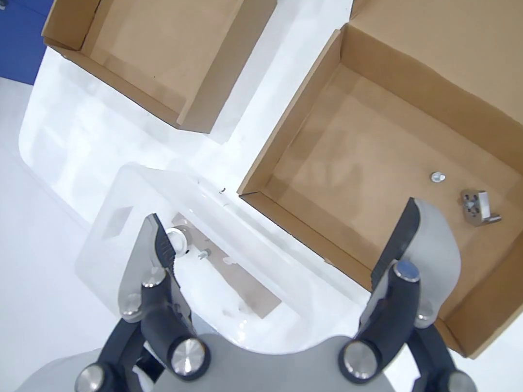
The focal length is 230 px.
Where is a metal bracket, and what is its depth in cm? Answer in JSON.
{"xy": [477, 206], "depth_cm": 25.9}
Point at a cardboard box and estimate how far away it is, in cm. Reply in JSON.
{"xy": [365, 140], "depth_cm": 29.9}
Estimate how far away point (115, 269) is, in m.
0.35
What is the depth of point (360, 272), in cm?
28.8
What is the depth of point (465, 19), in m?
0.22
